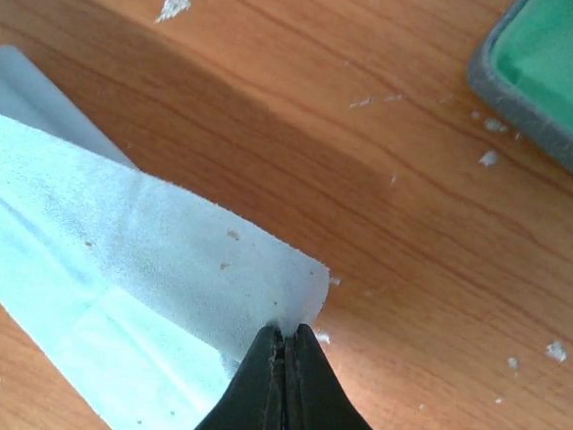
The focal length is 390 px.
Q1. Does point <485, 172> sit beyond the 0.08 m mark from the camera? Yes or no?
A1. yes

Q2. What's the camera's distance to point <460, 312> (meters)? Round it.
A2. roughly 0.11 m

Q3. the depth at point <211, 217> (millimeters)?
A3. roughly 88 mm

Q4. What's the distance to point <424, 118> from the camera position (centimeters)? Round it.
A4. roughly 11 cm

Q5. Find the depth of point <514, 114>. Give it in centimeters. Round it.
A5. roughly 10 cm

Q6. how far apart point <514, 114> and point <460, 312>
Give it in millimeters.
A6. roughly 57 mm

